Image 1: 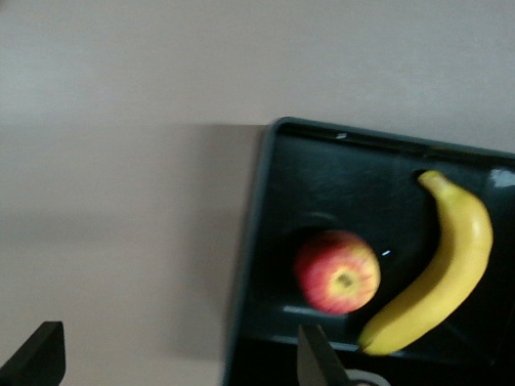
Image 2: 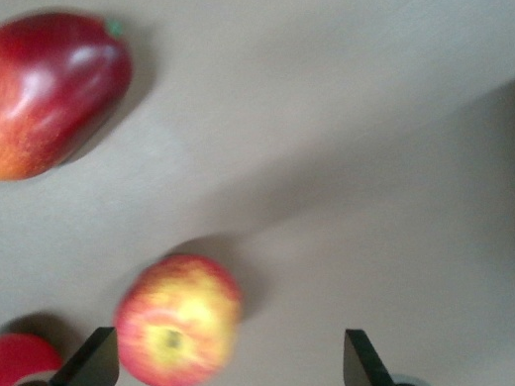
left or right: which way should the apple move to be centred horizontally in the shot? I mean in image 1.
Left.
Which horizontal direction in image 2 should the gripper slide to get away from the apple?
Right.
